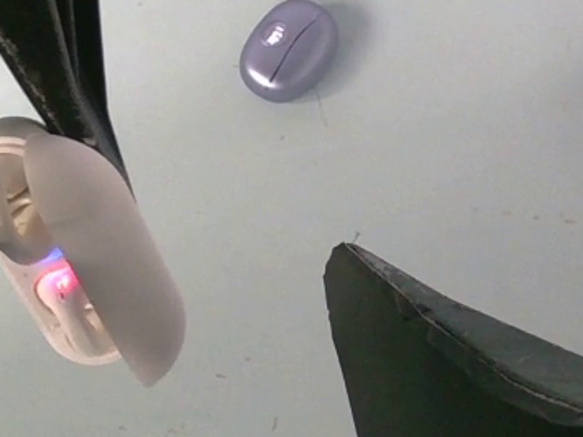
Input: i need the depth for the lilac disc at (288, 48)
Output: Around 40.9 centimeters
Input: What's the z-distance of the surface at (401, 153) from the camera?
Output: Around 42.1 centimeters
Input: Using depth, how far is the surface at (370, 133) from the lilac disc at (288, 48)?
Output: Around 6.9 centimeters
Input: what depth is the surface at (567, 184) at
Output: Around 41.5 centimeters
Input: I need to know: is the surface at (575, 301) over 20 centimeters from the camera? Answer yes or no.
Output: Yes
